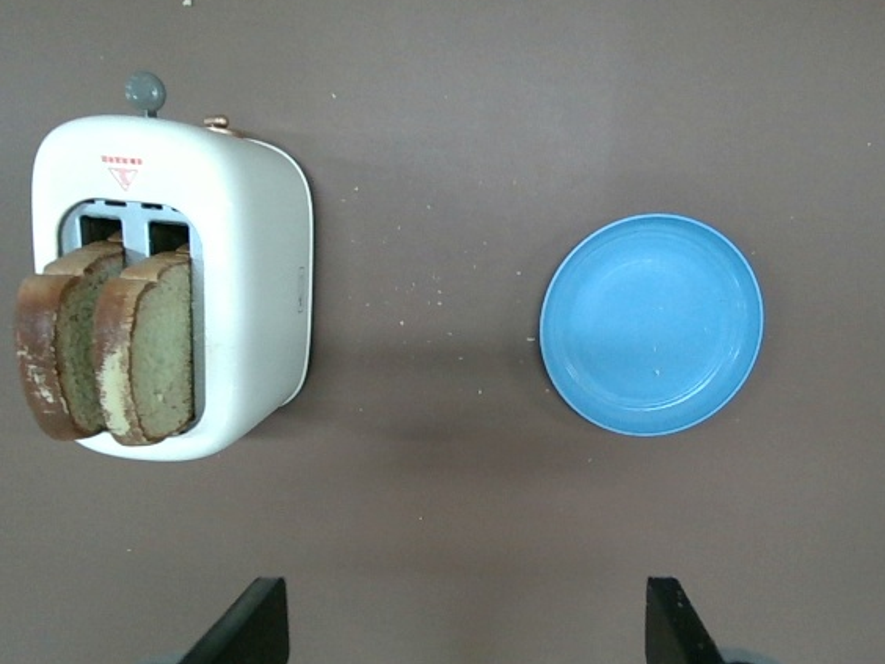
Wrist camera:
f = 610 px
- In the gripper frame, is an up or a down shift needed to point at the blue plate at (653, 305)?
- Up.
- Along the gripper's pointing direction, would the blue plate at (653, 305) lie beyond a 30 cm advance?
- Yes.
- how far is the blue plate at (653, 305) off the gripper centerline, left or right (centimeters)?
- 14.1 cm right.
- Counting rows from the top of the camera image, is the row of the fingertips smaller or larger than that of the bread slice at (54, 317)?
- Larger.
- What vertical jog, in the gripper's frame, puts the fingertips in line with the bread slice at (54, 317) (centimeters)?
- 7.1 cm up.
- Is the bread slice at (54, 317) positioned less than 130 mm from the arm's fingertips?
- No.
